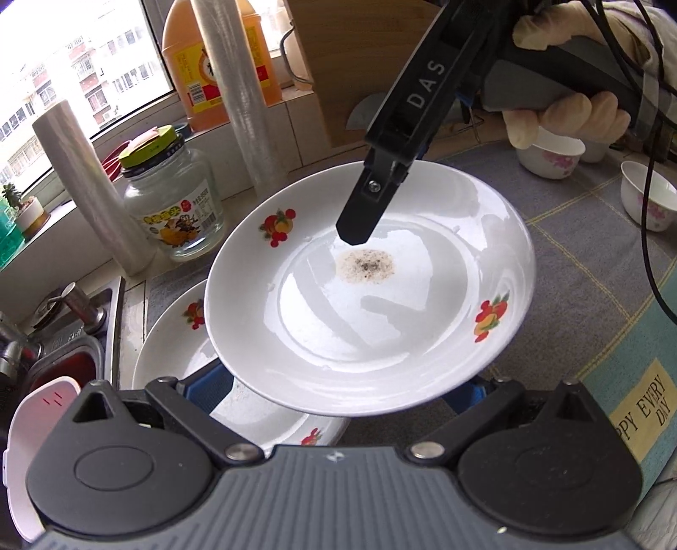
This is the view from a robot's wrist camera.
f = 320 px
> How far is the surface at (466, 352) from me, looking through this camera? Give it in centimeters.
12.0 centimeters
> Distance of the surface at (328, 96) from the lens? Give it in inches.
13.0 inches
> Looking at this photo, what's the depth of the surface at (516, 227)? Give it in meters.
0.130 meters
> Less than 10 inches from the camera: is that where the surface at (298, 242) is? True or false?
true
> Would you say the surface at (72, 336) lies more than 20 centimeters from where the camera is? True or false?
true
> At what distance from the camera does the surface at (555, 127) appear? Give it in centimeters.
12.0 centimeters
